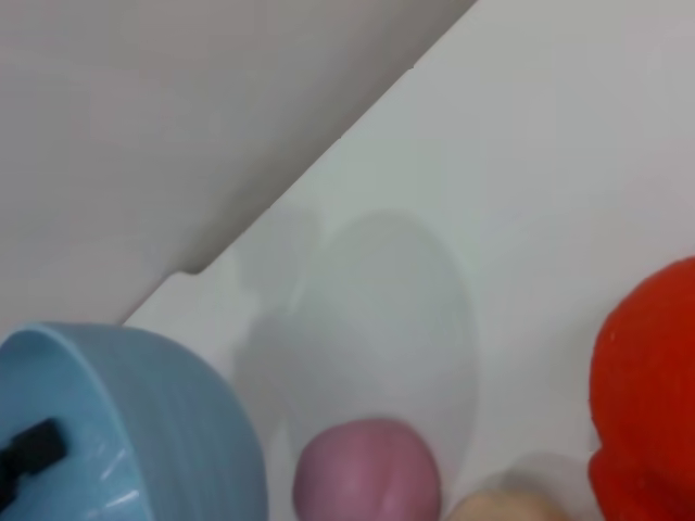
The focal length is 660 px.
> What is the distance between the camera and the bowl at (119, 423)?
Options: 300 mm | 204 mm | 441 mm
204 mm
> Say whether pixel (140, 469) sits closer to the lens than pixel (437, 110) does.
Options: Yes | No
Yes
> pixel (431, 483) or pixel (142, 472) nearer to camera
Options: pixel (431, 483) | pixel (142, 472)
pixel (142, 472)
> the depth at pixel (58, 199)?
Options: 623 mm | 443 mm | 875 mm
443 mm
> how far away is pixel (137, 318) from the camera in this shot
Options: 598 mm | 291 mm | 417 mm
598 mm
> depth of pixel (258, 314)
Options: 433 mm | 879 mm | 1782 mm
433 mm
